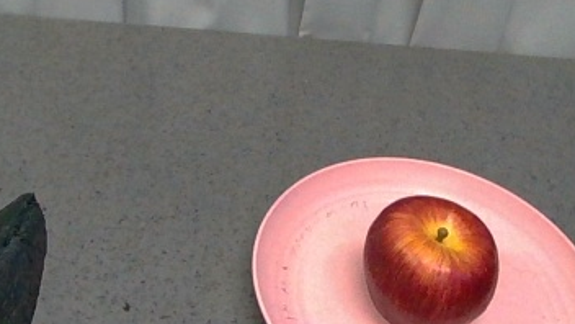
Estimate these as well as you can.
> The apple near (x=432, y=254) within 0.7 m of the fingers' ends?
Yep
